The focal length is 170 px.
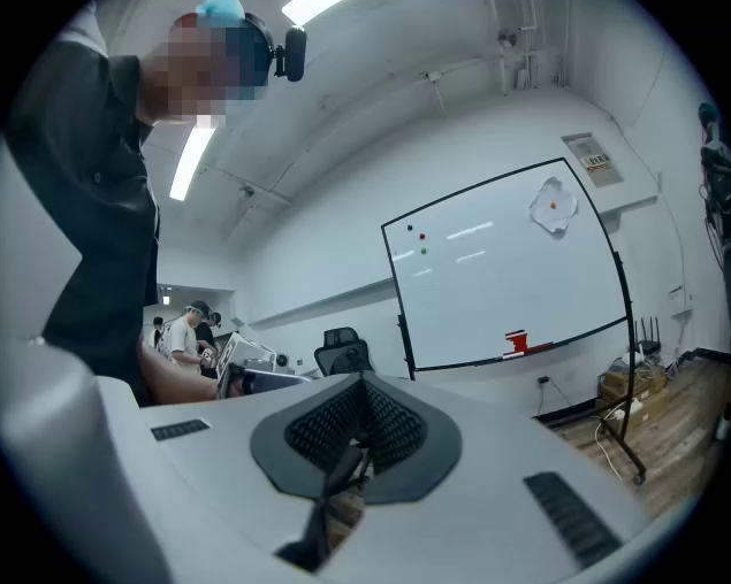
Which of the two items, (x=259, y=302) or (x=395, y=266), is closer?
(x=395, y=266)

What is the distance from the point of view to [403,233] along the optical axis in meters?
1.027

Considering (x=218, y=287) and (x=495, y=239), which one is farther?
(x=218, y=287)

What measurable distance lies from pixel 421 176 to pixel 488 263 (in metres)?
1.232

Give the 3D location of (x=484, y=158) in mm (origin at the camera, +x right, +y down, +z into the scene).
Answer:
(1081, -1229, 1166)

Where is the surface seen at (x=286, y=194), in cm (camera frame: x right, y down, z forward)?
(-126.3, -154.4, 241.7)

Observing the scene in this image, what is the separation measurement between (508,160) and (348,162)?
1864 mm

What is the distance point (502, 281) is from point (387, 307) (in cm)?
105.4

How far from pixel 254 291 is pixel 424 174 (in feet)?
10.186

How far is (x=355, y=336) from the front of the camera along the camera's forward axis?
171.8cm

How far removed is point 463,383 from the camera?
1150 mm

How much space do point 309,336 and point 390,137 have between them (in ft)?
8.864

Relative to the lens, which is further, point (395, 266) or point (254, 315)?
point (254, 315)

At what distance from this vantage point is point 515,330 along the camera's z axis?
0.671 meters

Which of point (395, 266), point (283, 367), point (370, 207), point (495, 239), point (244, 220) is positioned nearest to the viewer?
point (283, 367)

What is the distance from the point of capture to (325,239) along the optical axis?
79.90 inches

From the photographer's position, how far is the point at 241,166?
1705 millimetres

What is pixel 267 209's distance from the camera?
2.612 m

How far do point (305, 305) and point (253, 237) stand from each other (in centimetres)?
222.4

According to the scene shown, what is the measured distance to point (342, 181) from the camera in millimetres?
2015

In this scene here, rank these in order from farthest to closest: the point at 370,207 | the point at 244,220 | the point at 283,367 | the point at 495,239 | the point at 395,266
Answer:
the point at 244,220 → the point at 370,207 → the point at 395,266 → the point at 495,239 → the point at 283,367

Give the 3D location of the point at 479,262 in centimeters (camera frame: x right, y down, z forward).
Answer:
(58.2, -15.0, 78.9)

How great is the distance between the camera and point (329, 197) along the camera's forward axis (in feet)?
6.863
